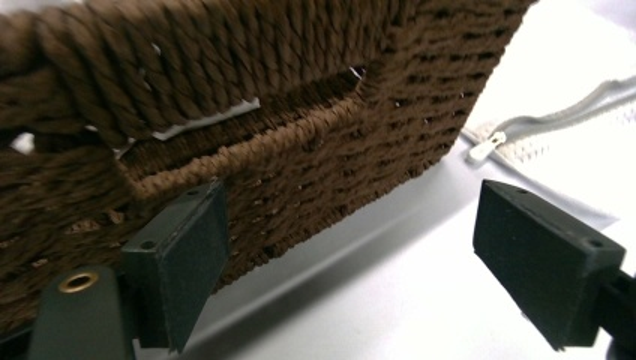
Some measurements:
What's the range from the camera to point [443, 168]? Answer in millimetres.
205 mm
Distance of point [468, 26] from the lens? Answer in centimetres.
12.2 cm
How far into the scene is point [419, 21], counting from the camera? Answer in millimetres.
104 mm
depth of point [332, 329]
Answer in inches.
5.5 in
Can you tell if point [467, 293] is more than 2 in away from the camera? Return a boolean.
True
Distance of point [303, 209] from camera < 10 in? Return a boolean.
True
